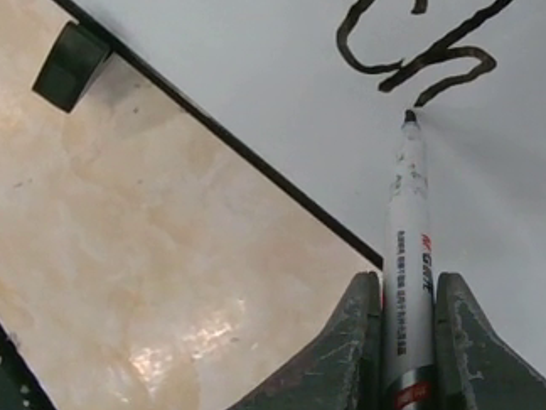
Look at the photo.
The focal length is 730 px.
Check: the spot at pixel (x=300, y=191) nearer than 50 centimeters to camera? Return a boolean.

True

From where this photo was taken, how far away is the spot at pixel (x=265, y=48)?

It's about 20.2 centimeters away.

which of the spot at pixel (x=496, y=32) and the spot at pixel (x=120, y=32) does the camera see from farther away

The more distant is the spot at pixel (x=120, y=32).

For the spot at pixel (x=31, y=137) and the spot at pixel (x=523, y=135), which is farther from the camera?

The spot at pixel (x=31, y=137) sits farther back.

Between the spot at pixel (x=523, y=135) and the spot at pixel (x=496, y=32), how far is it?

It comes to 2.9 centimeters.

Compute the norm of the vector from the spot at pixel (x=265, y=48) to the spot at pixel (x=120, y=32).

Just about 5.3 centimeters.

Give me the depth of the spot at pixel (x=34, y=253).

It's 27.8 centimeters away.

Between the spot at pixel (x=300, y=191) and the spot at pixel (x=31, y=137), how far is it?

That's roughly 9.7 centimeters.

